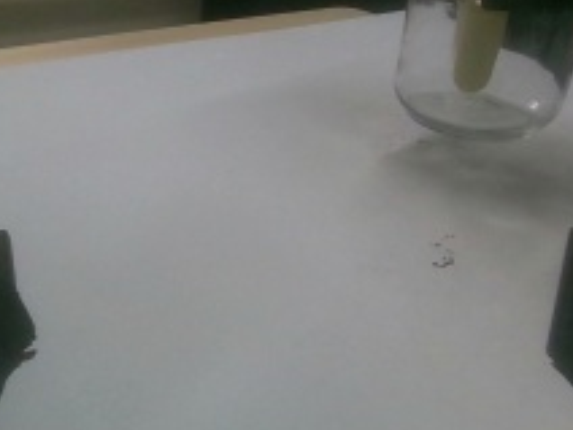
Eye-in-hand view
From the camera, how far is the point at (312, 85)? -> 44.4cm, roughly.
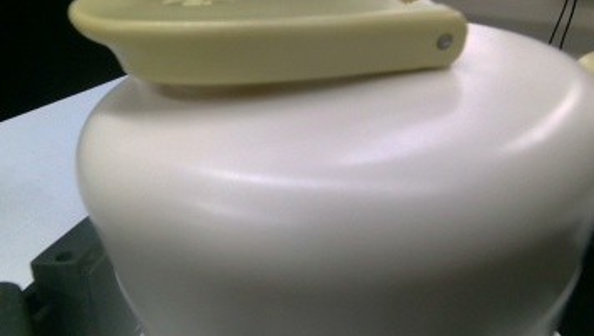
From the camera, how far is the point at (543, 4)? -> 106.7cm, roughly.
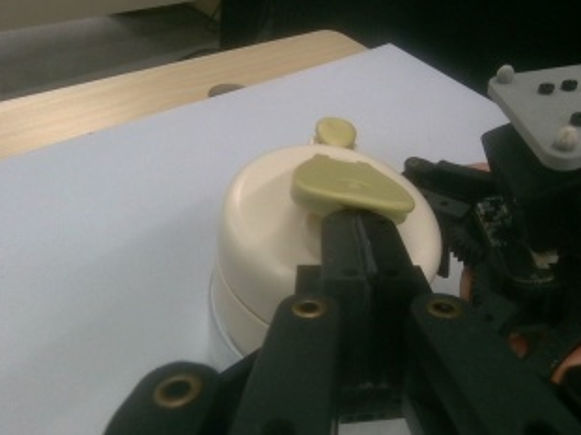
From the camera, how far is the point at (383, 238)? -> 9.3cm, roughly.
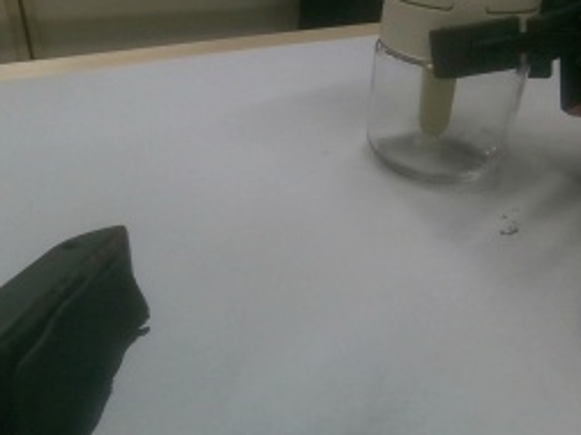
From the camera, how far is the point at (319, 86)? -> 40.5cm, roughly.
